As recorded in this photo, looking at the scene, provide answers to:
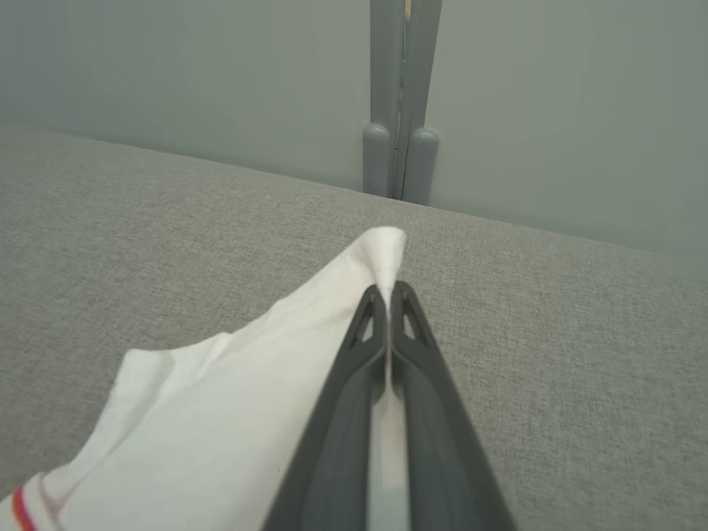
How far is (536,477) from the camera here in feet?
0.471

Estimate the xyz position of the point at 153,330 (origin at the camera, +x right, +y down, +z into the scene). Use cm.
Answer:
(-9.7, 3.2, 18.0)

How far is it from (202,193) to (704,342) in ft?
1.050

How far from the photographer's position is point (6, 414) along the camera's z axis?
0.154 metres

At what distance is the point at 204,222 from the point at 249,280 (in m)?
0.060

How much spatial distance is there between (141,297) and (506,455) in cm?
18.9

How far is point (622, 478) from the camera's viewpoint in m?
0.144

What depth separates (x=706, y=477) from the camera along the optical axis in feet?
0.471

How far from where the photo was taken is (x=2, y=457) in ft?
0.474

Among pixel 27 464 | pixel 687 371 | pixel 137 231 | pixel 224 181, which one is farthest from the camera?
pixel 224 181

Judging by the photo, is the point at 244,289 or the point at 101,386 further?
the point at 244,289

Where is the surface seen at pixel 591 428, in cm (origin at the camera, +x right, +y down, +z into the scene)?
(10.7, 7.3, 15.6)

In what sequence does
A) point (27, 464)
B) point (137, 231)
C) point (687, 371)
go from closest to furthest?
point (27, 464) < point (687, 371) < point (137, 231)

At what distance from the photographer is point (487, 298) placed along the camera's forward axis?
0.201 metres

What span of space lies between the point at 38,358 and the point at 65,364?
0.56 inches

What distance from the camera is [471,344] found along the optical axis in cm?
18.1

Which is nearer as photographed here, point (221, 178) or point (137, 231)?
point (137, 231)

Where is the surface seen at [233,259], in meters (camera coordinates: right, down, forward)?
(-0.069, -0.004, 0.213)

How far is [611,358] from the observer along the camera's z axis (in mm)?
179

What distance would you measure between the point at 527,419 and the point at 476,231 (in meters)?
0.124

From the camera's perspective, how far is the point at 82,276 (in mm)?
201

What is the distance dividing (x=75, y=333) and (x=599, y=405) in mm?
251

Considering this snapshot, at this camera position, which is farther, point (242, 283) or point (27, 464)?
point (242, 283)
